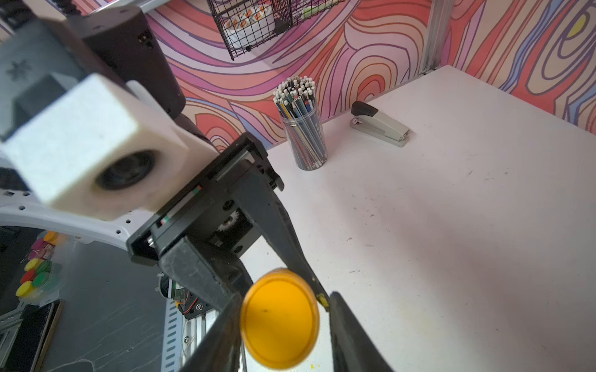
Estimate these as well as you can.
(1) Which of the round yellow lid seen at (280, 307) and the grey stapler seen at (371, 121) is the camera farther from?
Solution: That would be the grey stapler.
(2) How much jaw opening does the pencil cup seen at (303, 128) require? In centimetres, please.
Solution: The pencil cup seen at (303, 128): about 7.7 cm.
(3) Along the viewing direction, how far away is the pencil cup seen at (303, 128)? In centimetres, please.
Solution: Approximately 43.4 cm.
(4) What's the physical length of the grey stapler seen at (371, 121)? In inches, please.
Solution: Estimated 5.7 in.
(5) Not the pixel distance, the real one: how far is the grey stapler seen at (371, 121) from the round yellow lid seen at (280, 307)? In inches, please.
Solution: I get 19.7 in.
